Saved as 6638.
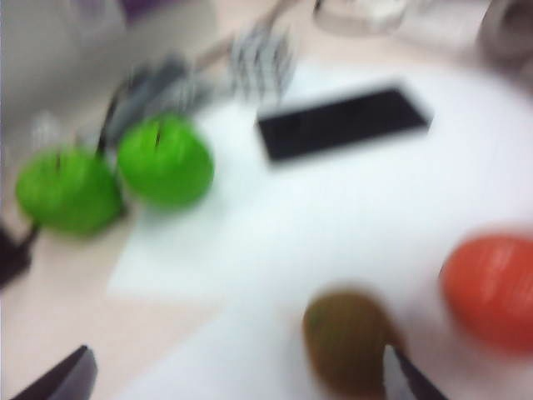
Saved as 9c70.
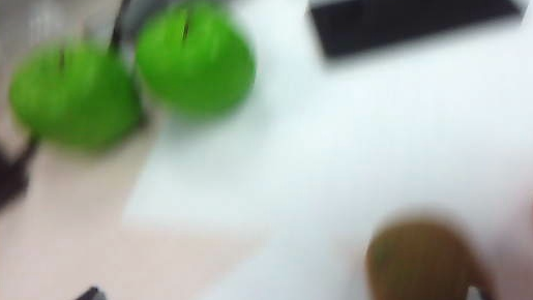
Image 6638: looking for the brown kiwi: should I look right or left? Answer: right
